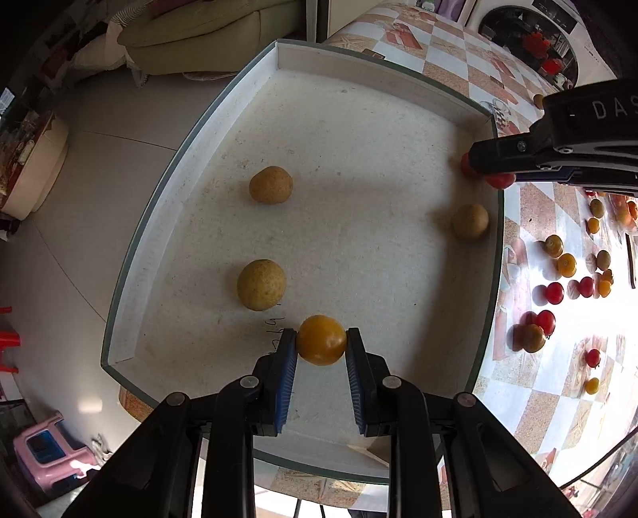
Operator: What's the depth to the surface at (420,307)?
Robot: 14.6 cm.
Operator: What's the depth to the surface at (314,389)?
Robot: 13.4 cm.
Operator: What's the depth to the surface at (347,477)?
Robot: 9.7 cm.
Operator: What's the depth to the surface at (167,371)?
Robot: 13.1 cm.
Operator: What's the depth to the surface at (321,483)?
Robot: 12.3 cm.
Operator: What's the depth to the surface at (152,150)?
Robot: 81.2 cm.
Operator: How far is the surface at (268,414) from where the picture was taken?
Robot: 6.5 cm.
